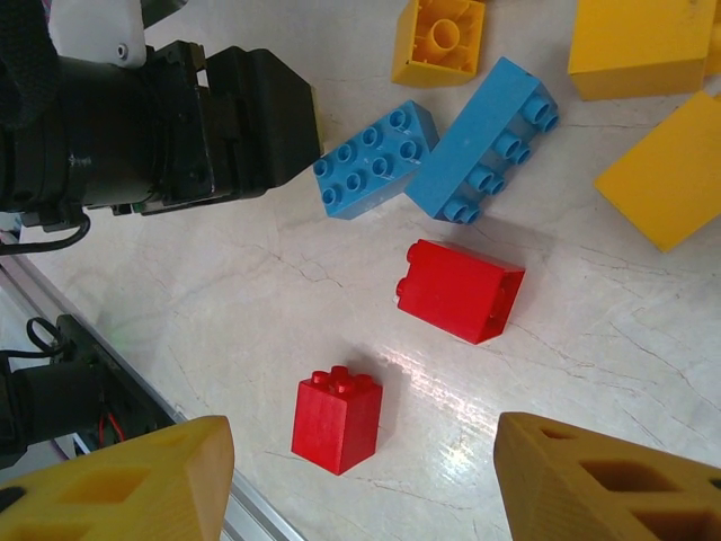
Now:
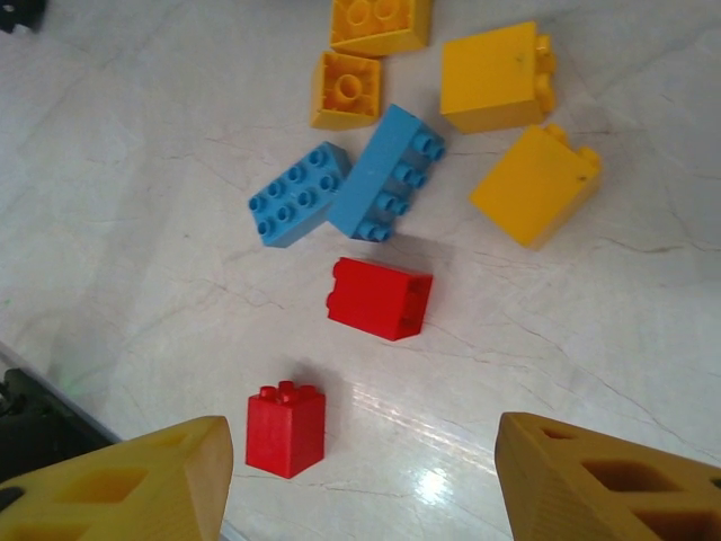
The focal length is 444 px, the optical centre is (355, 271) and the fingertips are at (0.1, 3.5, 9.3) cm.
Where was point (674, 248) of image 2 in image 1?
out of view
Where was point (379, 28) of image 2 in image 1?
out of view
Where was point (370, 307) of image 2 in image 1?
[450, 301]
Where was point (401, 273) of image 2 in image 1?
[493, 266]
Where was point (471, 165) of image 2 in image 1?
[589, 140]
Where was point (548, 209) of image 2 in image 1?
[709, 205]
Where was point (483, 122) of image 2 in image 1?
[620, 86]
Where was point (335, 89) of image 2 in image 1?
[428, 37]
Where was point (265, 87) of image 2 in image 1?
[340, 33]
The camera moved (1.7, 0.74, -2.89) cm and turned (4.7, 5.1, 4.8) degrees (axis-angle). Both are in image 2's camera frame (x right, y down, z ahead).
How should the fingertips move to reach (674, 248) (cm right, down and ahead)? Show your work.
Match in image 1: out of view, so can't triangulate
Estimated depth ≈ 17.4 cm
Right of the camera ≈ 12.7 cm
Down from the camera ≈ -0.9 cm
From the fingertips = (right, down, depth) − fingertips = (12.7, -0.9, 17.4) − (0.1, 3.5, 9.3) = (12.6, -4.4, 8.1) cm
Would closing now pinch that exact spot? no
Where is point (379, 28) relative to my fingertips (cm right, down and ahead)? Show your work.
Match in image 1: out of view, so can't triangulate
Estimated depth ≈ 22.7 cm
Right of the camera ≈ 1.2 cm
Down from the camera ≈ -12.6 cm
From the fingertips = (right, down, depth) − fingertips = (1.2, -12.6, 22.7) − (0.1, 3.5, 9.3) = (1.1, -16.1, 13.4) cm
Would closing now pinch that exact spot? no
